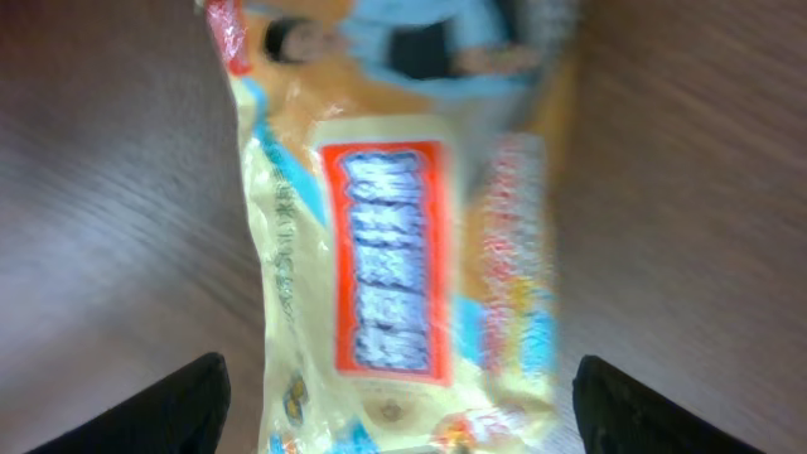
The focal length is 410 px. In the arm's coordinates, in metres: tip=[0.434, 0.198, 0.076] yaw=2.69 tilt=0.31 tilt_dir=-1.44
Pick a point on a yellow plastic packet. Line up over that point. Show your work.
Yellow plastic packet: pixel (385, 86)
Where the gripper would land: (434, 274)
Gap right in the image ≈ -0.011 m
Gap up in the image ≈ 0.070 m
Image right, in the arm's axes = (cos(yaw), sin(yaw)) = (cos(2.69), sin(2.69)) = (-0.900, 0.436)
Image up, in the arm's axes = (-sin(yaw), cos(yaw)) = (-0.436, -0.900)
Move = gap right × image right + gap up × image up = -0.011 × (-0.900, 0.436) + 0.070 × (-0.436, -0.900) = (-0.021, -0.068) m
Goal = tip + move = (0.434, 0.198) + (-0.021, -0.068) = (0.413, 0.130) m
Distance to move = √((-0.021)² + (-0.068)²) = 0.071 m
Already lined up (within 0.02 m)? 0.071 ≥ 0.02, so no
